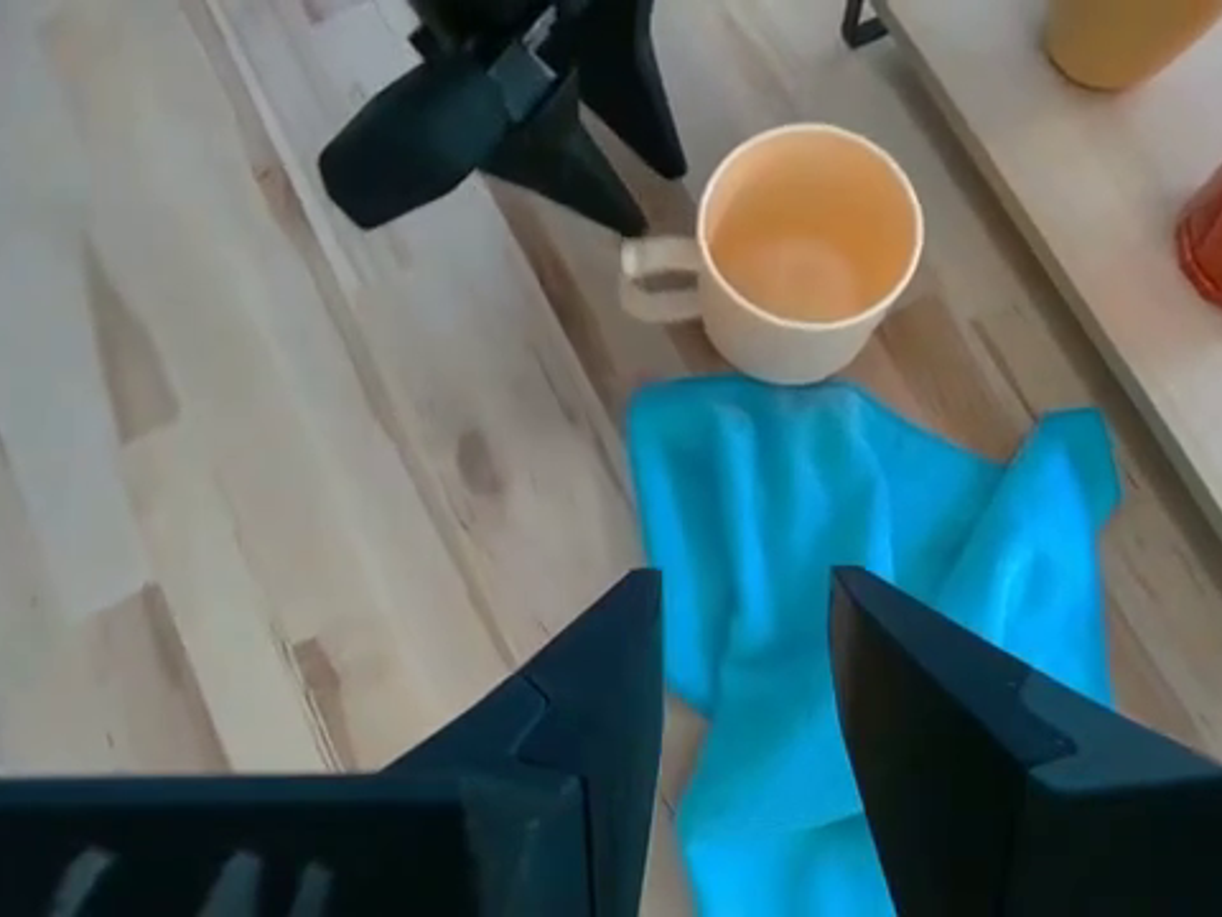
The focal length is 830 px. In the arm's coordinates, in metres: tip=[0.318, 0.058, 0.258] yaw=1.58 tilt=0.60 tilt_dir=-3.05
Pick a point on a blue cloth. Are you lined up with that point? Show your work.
Blue cloth: at (795, 485)
Going straight down, the gripper lands at: (736, 641)
Error right in the image ≈ 0.029 m
Error up in the image ≈ 0.071 m
Image right, in the arm's axes = (cos(yaw), sin(yaw)) = (cos(1.58), sin(1.58)) = (-0.009, 1.000)
Image up, in the arm's axes = (-sin(yaw), cos(yaw)) = (-1.000, -0.009)
Move = error right · image right + error up · image up = 0.029 · (-0.009, 1.000) + 0.071 · (-1.000, -0.009) = (-0.071, 0.028) m
Goal = tip + move = (0.318, 0.058) + (-0.071, 0.028) = (0.247, 0.086) m
Length of the move = √((-0.071)² + 0.028²) = 0.076 m
Lined up (within 0.02 m)? 0.076 ≥ 0.02, so no
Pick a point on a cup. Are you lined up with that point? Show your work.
Cup: at (790, 276)
Going straight down, the gripper lands at: (736, 641)
Error right in the image ≈ 0.029 m
Error up in the image ≈ 0.171 m
Image right, in the arm's axes = (cos(yaw), sin(yaw)) = (cos(1.58), sin(1.58)) = (-0.009, 1.000)
Image up, in the arm's axes = (-sin(yaw), cos(yaw)) = (-1.000, -0.009)
Move = error right · image right + error up · image up = 0.029 · (-0.009, 1.000) + 0.171 · (-1.000, -0.009) = (-0.171, 0.027) m
Goal = tip + move = (0.318, 0.058) + (-0.171, 0.027) = (0.147, 0.085) m
Length of the move = √((-0.171)² + 0.027²) = 0.173 m
Lined up (within 0.02 m)? 0.173 ≥ 0.02, so no
